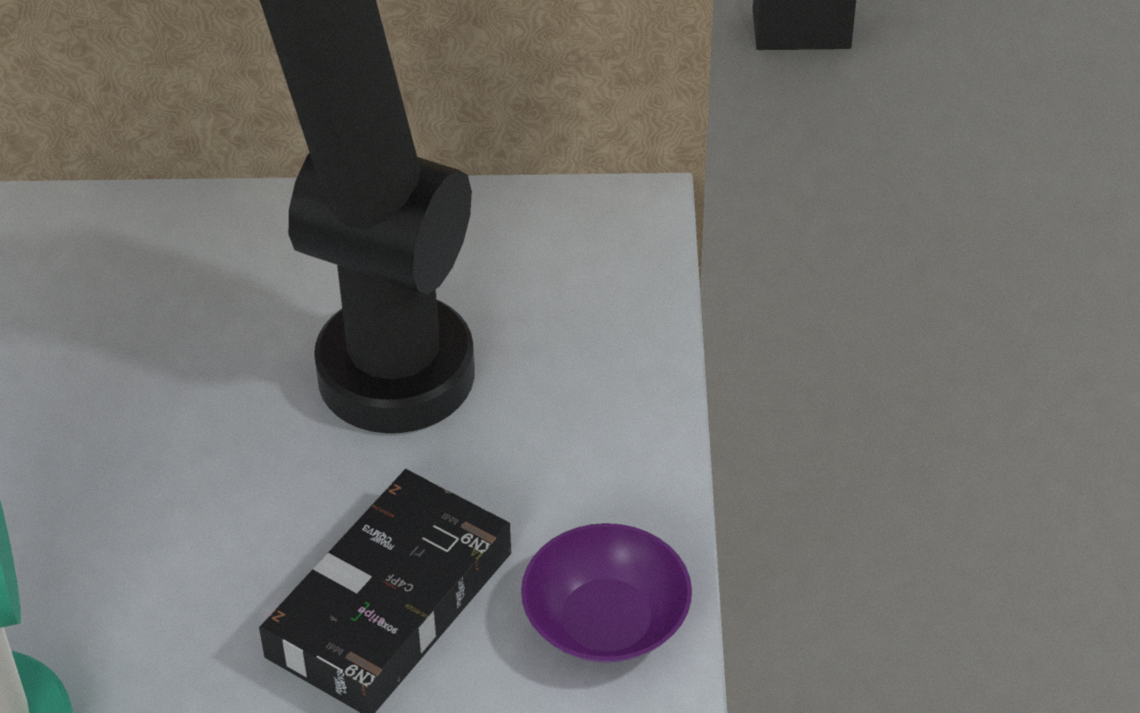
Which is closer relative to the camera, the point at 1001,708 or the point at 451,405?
the point at 451,405

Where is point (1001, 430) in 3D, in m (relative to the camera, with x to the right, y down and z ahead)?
(0.466, 0.080, 2.501)

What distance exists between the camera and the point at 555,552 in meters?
1.528

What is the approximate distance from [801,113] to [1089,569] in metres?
0.750

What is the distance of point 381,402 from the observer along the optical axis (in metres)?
1.607

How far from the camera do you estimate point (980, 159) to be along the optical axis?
110.05 inches

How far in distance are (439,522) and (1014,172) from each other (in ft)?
4.696

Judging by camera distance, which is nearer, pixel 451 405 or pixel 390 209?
pixel 390 209

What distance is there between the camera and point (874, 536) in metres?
2.405

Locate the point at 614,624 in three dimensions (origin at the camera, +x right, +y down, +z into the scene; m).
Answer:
(0.029, 0.175, 1.513)

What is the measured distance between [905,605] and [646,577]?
86.9 centimetres

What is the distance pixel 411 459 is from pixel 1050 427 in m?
1.089

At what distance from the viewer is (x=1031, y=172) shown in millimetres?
2779

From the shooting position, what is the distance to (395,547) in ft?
4.983

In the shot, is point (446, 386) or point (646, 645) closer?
point (646, 645)

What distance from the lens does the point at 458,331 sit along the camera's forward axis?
5.417 feet

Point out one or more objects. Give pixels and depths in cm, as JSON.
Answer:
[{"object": "box", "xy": [386, 592], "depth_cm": 149.4}]

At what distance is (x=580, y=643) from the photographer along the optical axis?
59.17 inches
